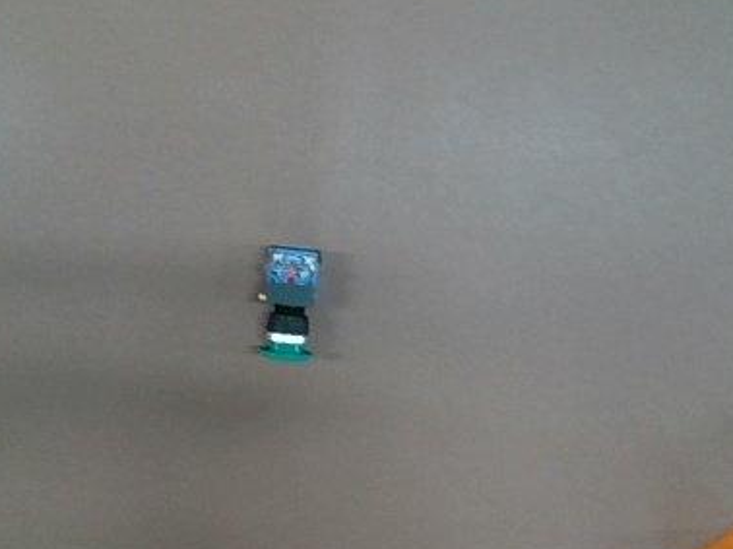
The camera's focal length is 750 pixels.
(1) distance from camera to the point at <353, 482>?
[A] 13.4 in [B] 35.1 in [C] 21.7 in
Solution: C
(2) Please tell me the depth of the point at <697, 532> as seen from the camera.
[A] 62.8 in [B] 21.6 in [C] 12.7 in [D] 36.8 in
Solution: B
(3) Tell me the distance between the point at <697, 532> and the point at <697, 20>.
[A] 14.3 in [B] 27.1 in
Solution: A
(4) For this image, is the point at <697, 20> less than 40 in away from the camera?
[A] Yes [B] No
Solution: A
